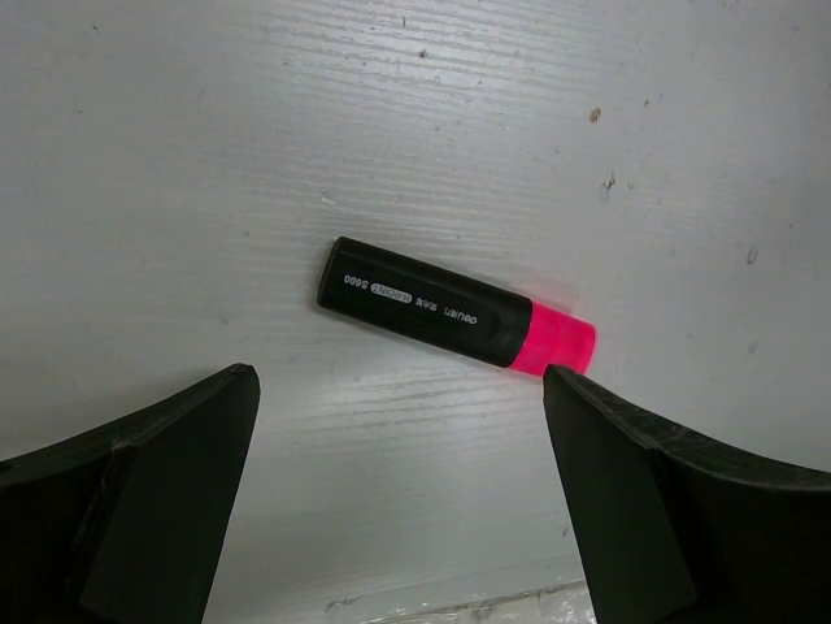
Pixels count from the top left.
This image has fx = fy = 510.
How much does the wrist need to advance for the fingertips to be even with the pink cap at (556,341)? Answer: 3.0cm
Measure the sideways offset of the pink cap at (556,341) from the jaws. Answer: right: 5.7cm
